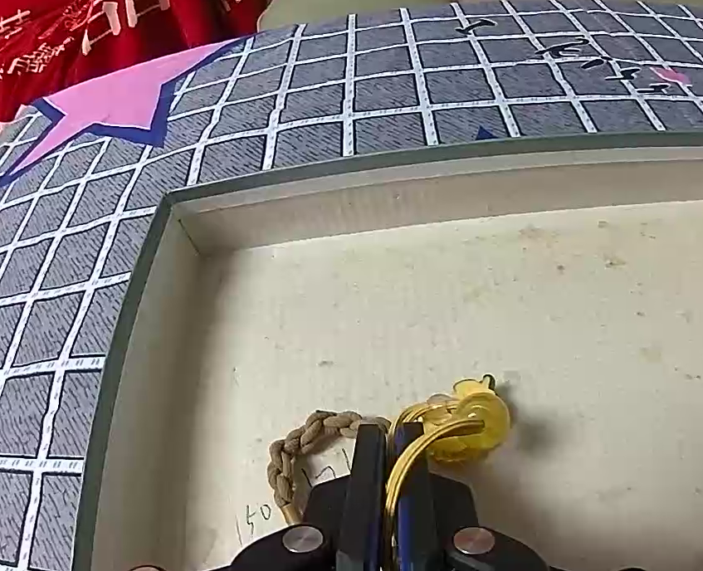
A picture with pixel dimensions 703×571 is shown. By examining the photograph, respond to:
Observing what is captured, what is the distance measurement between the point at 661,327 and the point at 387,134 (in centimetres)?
15.3

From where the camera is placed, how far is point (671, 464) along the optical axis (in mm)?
118

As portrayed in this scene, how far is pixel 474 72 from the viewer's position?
267mm

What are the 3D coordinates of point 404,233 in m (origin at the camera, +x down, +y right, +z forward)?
(-0.019, 0.020, 0.191)

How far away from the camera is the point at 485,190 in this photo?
180 mm

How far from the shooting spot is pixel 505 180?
0.581 feet

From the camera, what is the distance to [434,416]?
0.427ft

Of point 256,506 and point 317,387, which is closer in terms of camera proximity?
point 256,506

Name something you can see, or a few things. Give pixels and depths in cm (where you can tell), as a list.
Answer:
- cream tray (471, 203): 18.5 cm
- braided bracelet (305, 446)
- checked cloth (15, 363): 19.2 cm
- gold charm (471, 423): 11.7 cm

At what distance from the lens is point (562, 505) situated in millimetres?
119

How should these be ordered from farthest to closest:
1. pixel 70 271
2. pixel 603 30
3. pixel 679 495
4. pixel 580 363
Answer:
pixel 603 30, pixel 70 271, pixel 580 363, pixel 679 495

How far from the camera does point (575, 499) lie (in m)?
0.119

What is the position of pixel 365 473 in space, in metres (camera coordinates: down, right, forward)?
(0.036, 0.002, 0.095)

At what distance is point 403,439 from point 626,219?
131mm

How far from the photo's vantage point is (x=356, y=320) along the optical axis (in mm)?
170

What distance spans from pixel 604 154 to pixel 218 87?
0.243m

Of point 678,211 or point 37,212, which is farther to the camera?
point 37,212

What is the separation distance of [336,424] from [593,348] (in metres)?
0.082
